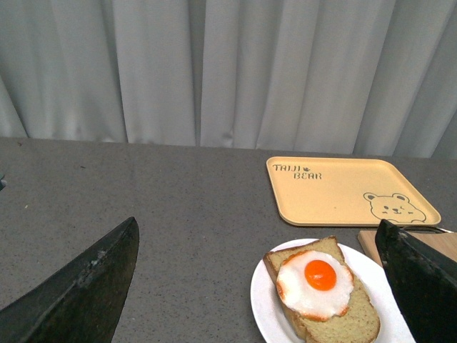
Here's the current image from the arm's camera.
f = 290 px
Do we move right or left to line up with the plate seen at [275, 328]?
right

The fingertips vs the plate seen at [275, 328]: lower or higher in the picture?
higher

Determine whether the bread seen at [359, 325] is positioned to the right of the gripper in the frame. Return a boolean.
true

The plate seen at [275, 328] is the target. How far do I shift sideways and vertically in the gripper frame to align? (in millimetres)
right 46 / down 246

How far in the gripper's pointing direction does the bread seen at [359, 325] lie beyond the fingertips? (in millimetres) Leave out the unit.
116

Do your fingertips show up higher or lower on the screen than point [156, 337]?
higher

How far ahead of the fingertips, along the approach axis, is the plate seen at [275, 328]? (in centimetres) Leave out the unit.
11.7

